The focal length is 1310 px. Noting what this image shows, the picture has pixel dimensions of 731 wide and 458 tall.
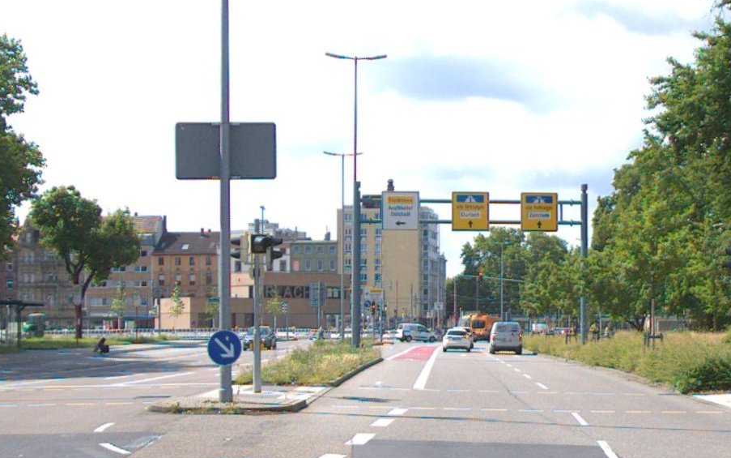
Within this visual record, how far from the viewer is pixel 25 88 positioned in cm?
5806

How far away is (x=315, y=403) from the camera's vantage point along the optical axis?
80.0 feet

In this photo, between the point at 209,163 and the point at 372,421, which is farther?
the point at 209,163

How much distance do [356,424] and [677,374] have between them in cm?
1388

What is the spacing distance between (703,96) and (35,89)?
28510 millimetres

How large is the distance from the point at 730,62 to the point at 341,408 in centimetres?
3562

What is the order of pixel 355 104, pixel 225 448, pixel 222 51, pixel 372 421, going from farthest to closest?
pixel 355 104
pixel 222 51
pixel 372 421
pixel 225 448

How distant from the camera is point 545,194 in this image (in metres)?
61.4

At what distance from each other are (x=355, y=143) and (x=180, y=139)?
33.0 metres

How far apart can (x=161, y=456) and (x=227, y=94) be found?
9.97 metres

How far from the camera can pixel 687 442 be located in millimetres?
16926

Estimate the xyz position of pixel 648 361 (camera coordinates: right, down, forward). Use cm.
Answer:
(764, 341, 3485)

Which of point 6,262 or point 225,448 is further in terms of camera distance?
point 6,262

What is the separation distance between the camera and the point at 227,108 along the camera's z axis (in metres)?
23.3

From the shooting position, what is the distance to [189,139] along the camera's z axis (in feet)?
77.1

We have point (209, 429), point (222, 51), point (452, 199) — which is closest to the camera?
point (209, 429)

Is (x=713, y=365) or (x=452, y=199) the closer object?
(x=713, y=365)

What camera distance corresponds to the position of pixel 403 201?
201 feet

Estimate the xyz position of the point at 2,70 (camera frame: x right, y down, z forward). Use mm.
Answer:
(-14475, -6025, 54602)

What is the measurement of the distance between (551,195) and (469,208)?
12.9 ft

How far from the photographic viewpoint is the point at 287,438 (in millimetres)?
16975

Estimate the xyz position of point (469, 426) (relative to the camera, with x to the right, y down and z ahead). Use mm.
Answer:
(1541, 2802, 19336)

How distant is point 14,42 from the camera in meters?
56.1
